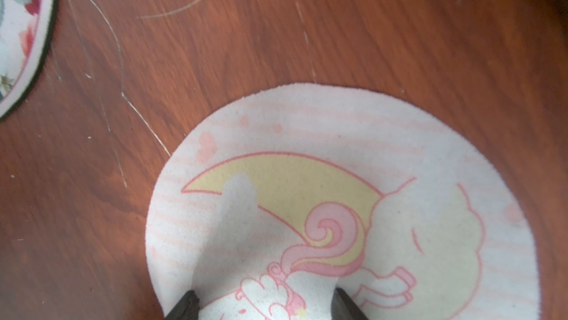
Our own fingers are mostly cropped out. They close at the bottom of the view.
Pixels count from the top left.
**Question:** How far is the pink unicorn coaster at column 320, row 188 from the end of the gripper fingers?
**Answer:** 54mm.

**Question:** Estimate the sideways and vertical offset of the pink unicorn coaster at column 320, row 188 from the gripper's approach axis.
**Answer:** 22mm right; 46mm up.

